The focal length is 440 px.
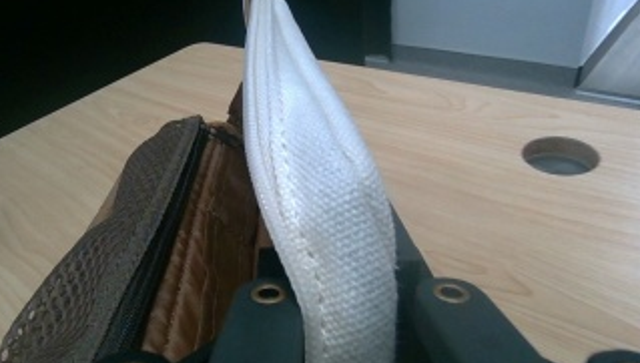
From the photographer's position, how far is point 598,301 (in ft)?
0.74

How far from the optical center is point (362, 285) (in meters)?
0.08

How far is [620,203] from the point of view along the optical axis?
10.99 inches

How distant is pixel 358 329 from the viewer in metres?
0.07

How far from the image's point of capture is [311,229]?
7.6 cm

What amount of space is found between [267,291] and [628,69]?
1.95m

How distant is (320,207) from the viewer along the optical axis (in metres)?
0.08

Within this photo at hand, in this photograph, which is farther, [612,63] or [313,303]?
[612,63]

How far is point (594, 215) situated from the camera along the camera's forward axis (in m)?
0.27

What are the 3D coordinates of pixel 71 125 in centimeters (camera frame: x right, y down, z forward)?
(-30.0, -6.8, 51.0)

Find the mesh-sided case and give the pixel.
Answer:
(121,267)

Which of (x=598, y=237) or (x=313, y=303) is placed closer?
(x=313, y=303)

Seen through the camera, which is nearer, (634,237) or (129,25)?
(634,237)

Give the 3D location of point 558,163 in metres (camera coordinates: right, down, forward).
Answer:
(0.171, -0.013, 0.322)

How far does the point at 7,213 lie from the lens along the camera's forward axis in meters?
0.38

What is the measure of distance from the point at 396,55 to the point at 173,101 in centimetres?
157.4

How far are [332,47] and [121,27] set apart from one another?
792 millimetres

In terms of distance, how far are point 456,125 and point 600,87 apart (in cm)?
147.5
